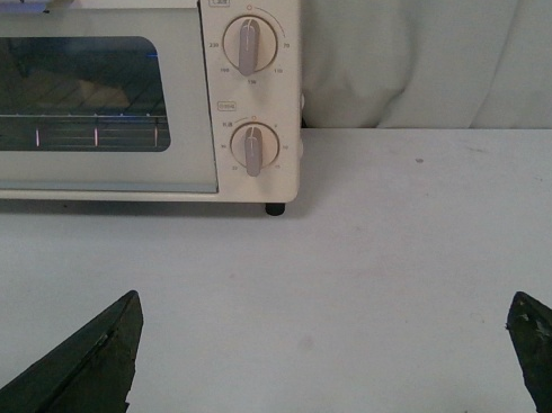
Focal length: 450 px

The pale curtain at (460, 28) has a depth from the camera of 47.8 centimeters.
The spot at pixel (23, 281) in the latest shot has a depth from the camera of 32.6 centimeters.
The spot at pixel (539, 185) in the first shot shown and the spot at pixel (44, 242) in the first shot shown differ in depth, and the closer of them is the spot at pixel (44, 242) in the first shot shown.
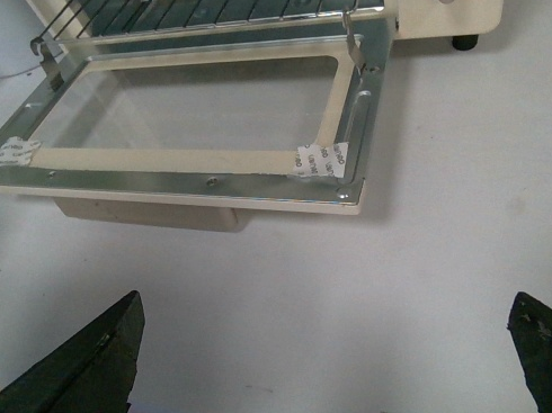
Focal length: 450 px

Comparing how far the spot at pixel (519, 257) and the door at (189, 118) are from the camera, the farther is the door at (189, 118).
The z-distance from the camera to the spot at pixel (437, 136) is 28.3 centimeters.
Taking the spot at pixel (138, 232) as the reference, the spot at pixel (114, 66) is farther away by 6.3 centimeters.
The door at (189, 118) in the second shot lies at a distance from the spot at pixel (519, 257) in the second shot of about 25.0 centimeters.
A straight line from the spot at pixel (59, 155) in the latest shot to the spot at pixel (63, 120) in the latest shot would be 5.9 centimeters long.
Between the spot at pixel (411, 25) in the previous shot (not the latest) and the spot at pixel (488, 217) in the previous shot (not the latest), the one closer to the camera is the spot at pixel (488, 217) in the previous shot (not the latest).
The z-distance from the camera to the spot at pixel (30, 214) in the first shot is 39.8 centimeters.
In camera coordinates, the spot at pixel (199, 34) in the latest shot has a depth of 35.0 centimeters.
